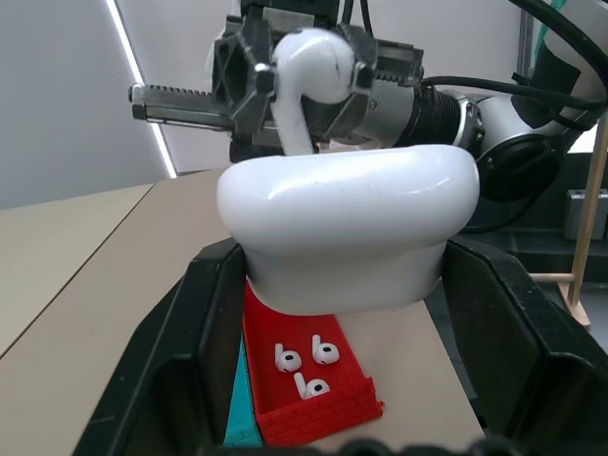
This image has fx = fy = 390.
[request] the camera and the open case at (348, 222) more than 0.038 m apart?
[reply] Yes.
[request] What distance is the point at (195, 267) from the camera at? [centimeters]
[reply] 8.1 cm.
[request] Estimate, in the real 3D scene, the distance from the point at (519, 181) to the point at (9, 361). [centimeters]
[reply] 44.6 cm.
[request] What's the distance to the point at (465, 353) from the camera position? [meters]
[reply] 0.083 m.
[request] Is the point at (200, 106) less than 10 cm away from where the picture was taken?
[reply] No.
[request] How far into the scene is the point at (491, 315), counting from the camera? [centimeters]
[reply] 7.2 cm.
